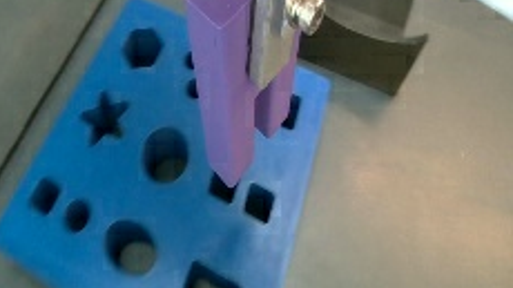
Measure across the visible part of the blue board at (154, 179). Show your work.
True size ≈ 22.7 cm
Endpoints: (53, 129), (291, 247)
Size in the image = √((291 − 53)² + (247 − 129)²) = 266 px
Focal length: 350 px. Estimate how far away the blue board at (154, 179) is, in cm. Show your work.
Depth = focal length × true size / size in the image = 350 × 22.7 / 266 = 29.9 cm
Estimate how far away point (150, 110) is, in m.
0.332
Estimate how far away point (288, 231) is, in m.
0.287
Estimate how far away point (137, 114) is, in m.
0.330
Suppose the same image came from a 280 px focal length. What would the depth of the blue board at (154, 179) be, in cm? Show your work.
Depth = focal length × true size / size in the image = 280 × 22.7 / 266 = 23.9 cm
